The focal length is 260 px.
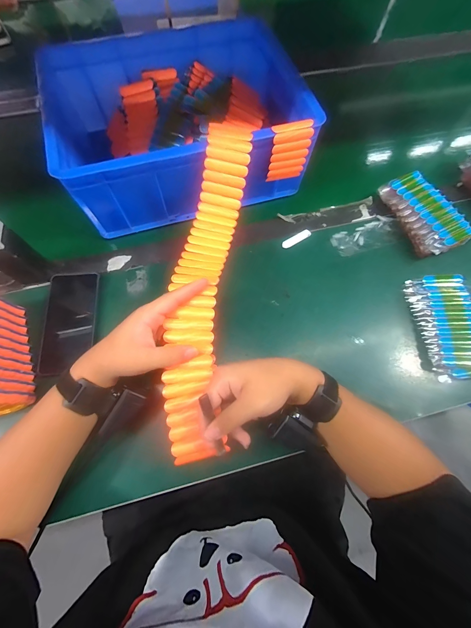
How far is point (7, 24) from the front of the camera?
0.801 m

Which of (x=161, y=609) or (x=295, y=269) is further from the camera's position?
(x=295, y=269)

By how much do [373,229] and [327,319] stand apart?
0.203m

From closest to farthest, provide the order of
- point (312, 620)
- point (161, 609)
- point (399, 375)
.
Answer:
point (312, 620) → point (161, 609) → point (399, 375)

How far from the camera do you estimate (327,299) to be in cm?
46.2

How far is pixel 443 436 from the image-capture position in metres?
0.651

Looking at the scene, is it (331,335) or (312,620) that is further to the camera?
(331,335)

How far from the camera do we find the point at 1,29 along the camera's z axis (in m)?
0.681

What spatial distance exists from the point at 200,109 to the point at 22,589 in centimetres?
69.7

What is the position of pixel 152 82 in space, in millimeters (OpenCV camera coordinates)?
(-152, -426, 487)

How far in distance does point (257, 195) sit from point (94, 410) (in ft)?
1.439

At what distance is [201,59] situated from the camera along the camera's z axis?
51.8 cm

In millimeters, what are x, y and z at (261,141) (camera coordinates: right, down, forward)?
(38, -255, 391)

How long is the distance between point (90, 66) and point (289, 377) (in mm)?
633

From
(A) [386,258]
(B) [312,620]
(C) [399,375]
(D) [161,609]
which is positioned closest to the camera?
(B) [312,620]

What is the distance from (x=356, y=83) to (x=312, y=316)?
4.271 ft

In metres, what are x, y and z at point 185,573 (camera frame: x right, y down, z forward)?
(-0.067, 0.346, 0.352)

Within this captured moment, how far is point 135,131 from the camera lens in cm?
50.4

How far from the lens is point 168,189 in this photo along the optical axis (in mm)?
428

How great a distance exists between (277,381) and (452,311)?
336mm

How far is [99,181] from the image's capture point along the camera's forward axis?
382 mm

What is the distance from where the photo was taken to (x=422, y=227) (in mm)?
460
